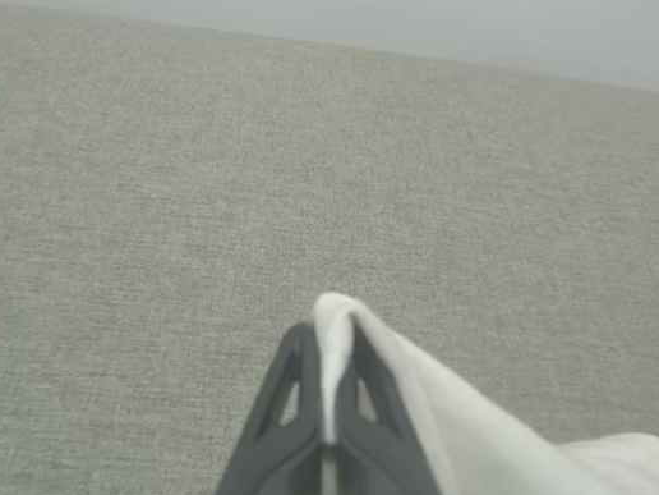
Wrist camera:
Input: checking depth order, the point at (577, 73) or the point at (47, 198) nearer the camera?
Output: point at (47, 198)
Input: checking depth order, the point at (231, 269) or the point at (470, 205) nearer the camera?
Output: point at (231, 269)
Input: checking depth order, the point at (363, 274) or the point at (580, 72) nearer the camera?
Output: point at (363, 274)
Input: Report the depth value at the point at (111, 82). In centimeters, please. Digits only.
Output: 32.9
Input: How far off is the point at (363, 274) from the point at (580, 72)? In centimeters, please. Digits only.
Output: 46.0
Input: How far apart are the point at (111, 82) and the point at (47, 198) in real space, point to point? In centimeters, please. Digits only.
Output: 10.2
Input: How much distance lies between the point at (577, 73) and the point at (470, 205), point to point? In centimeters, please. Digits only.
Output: 39.0
